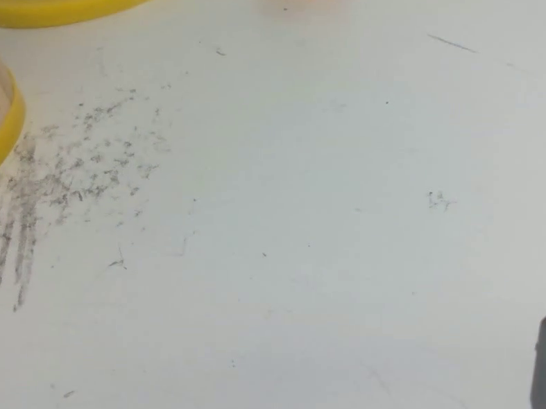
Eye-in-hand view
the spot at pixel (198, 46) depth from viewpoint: 0.477 m
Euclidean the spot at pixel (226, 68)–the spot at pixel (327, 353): 0.250 m
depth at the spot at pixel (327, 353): 0.264 m
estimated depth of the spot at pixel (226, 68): 0.449 m
